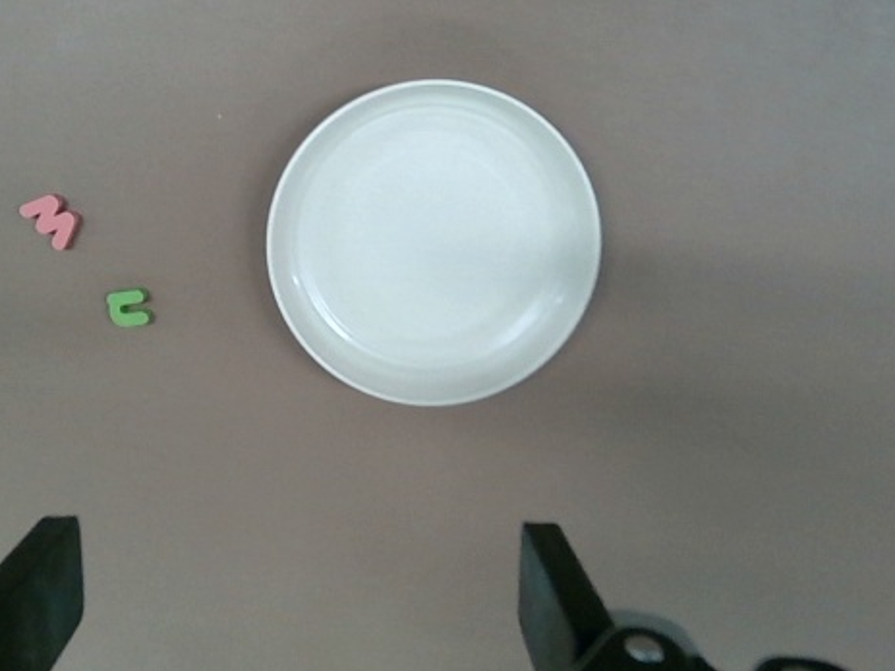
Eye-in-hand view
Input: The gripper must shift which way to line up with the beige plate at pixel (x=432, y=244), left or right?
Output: Right, that's it.
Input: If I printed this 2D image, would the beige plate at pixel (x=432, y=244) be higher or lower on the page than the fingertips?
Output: In the 2D image, the beige plate at pixel (x=432, y=244) appears higher than the fingertips.
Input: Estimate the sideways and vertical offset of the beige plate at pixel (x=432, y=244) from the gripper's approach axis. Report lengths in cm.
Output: Shift 6 cm right and 4 cm up.
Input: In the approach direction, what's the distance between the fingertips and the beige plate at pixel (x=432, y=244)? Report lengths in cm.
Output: Around 31 cm forward.
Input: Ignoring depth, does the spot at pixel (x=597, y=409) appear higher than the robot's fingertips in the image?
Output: Yes.
